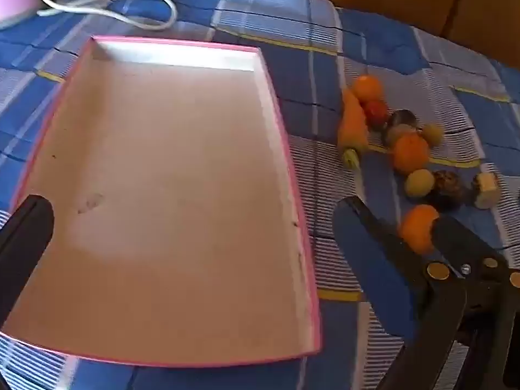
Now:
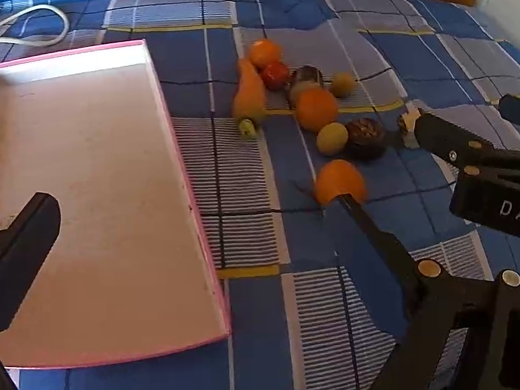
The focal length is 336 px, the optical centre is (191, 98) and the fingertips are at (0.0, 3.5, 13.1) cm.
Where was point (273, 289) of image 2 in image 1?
[351, 315]
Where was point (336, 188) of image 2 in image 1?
[422, 233]
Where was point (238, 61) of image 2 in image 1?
[341, 91]
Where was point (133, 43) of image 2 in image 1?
[247, 50]
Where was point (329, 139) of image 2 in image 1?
[418, 184]
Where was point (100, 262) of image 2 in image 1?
[189, 261]
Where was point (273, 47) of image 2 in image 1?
[376, 84]
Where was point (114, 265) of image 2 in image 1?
[205, 268]
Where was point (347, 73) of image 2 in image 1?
[437, 124]
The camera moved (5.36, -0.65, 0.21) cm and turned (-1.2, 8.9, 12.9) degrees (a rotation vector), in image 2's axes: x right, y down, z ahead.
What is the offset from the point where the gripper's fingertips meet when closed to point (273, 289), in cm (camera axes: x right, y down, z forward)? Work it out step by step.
Match in image 1: (351, 315)
Lens distortion: too large to triangulate
Depth by eye ~ 18.5 cm
Right of the camera ~ 5.2 cm
Down from the camera ~ 12.2 cm
From the fingertips = (right, down, depth) - fingertips = (5.2, 12.2, 18.5) - (0.0, 3.5, 13.1) = (5.2, 8.7, 5.4) cm
Would the fingertips close on that exact spot? no
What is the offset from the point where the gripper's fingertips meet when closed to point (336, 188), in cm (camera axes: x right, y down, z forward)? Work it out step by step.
Match in image 1: (422, 233)
Lens distortion: too large to triangulate
Depth by eye ~ 21.4 cm
Right of the camera ~ 10.1 cm
Down from the camera ~ 6.3 cm
From the fingertips = (right, down, depth) - fingertips = (10.1, 6.3, 21.4) - (0.0, 3.5, 13.1) = (10.1, 2.8, 8.3) cm
Would the fingertips close on that exact spot? no
